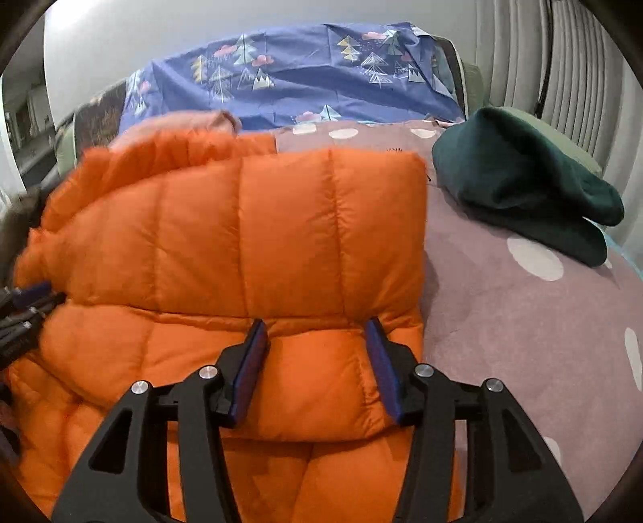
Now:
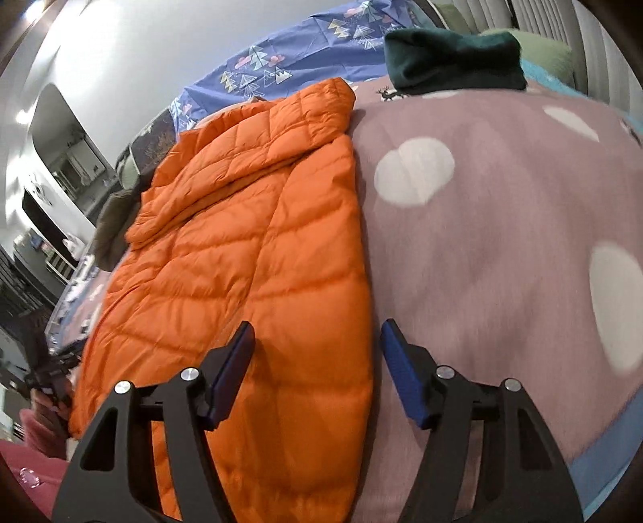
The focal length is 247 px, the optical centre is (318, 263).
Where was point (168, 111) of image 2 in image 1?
[124, 83]
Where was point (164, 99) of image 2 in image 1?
[127, 69]
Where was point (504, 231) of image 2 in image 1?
out of view
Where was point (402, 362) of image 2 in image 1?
on the gripper
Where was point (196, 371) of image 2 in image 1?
on the gripper
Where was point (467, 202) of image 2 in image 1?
out of view
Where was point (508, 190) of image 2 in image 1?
out of view
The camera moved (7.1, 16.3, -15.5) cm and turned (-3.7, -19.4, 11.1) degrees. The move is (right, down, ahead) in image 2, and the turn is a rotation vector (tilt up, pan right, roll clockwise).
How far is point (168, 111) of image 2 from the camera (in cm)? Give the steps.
In image 1: (124, 83)
Lens distortion: too large to triangulate
Depth ≈ 106.5 cm
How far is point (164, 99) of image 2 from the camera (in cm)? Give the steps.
In image 1: (127, 69)
Lens distortion: too large to triangulate
Depth ≈ 107.8 cm
